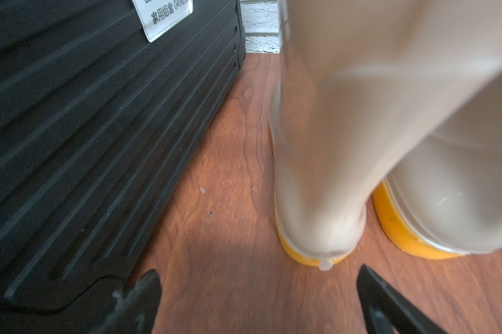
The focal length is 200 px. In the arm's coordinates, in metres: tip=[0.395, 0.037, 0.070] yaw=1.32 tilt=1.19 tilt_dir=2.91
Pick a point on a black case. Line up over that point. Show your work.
Black case: at (99, 107)
Spot straight below the gripper: (265, 297)
Error right in the picture ≈ -0.079 m
Error up in the picture ≈ 0.062 m
Picture right, in the arm's axes = (cos(yaw), sin(yaw)) = (cos(1.32), sin(1.32)) = (0.248, 0.969)
Picture up, in the arm's axes = (-sin(yaw), cos(yaw)) = (-0.969, 0.248)
Move = error right × picture right + error up × picture up = -0.079 × (0.248, 0.969) + 0.062 × (-0.969, 0.248) = (-0.080, -0.061) m
Target = tip + move = (0.395, 0.037) + (-0.080, -0.061) = (0.315, -0.024) m
Distance to move = √((-0.080)² + (-0.061)²) = 0.101 m
Lined up to begin with (within 0.02 m)? 0.101 ≥ 0.02, so no
